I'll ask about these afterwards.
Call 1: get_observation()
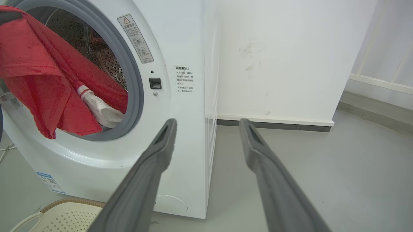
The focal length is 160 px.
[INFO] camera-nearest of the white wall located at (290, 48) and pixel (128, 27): pixel (128, 27)
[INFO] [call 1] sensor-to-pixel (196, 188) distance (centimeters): 43.9
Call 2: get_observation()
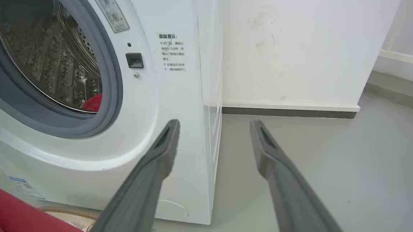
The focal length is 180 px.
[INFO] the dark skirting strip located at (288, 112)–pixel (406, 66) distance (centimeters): 93.8
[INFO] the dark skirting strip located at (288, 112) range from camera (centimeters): 91.8
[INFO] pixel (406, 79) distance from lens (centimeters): 108.9
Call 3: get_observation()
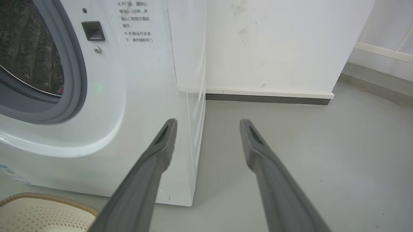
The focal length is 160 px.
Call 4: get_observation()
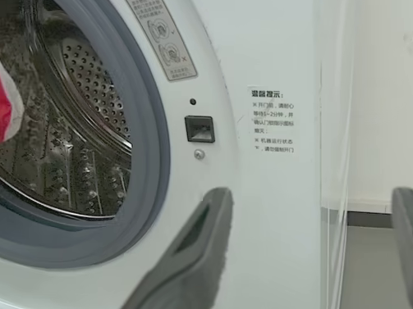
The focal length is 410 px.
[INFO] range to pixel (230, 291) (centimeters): 37.6
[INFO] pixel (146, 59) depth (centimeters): 33.1
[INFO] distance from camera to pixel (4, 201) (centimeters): 56.1
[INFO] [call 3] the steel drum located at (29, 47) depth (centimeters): 35.0
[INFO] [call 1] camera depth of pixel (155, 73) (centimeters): 30.3
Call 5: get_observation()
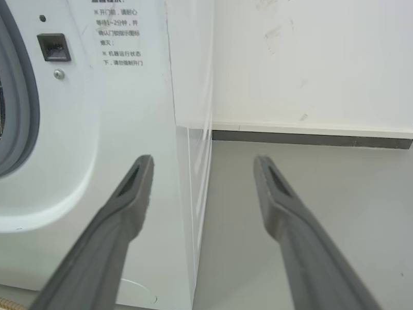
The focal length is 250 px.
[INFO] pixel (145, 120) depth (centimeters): 21.4
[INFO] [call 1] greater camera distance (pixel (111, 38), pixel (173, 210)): pixel (173, 210)
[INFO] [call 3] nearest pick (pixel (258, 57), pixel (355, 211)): pixel (355, 211)
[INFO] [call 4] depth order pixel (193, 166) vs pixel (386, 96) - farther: pixel (386, 96)
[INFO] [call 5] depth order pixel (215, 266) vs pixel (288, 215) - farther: pixel (215, 266)
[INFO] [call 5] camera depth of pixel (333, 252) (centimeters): 7.0
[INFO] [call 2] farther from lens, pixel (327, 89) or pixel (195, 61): pixel (327, 89)
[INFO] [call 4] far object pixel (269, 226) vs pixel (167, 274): pixel (269, 226)
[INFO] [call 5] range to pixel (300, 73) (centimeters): 76.7
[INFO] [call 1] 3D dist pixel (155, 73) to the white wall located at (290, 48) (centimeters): 72.3
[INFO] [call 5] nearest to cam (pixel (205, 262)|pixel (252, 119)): pixel (205, 262)
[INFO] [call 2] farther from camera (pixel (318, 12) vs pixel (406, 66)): pixel (406, 66)
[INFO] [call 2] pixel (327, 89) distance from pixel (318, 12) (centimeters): 34.7
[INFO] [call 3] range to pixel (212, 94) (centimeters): 91.6
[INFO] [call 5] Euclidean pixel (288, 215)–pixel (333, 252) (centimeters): 1.7
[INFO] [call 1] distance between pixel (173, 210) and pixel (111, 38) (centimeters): 51.5
